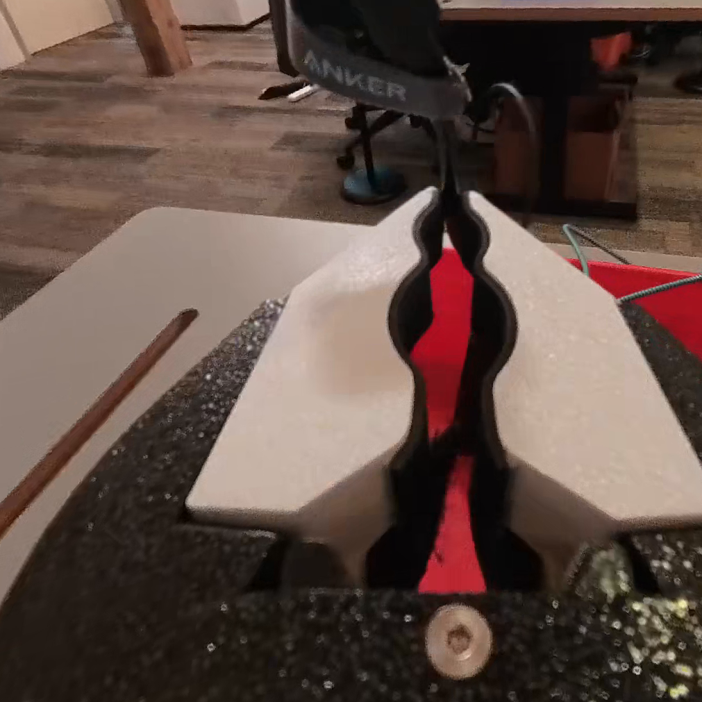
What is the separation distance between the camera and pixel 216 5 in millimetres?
3911

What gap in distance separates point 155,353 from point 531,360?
0.455m

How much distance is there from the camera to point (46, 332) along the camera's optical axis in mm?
548

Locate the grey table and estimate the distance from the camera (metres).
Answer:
[2, 416], 0.483 metres

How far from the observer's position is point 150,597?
6.6cm

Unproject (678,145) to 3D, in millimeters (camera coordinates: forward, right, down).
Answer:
(1929, 1296, -808)

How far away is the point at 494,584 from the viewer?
0.312m

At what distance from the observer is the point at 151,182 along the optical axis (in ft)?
7.701

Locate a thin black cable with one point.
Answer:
(448, 153)

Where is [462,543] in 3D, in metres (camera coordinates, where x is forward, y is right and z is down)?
(0.332, 0.066, 0.105)

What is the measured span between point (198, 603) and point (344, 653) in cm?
1.7

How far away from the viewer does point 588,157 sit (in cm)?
161.9

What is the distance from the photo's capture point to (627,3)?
3.888ft

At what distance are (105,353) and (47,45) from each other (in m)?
4.645

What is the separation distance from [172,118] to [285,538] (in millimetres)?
3140

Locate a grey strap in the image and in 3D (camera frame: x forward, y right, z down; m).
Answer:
(362, 80), at (0.102, 0.002, -0.052)

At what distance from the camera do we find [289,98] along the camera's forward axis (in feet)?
9.241
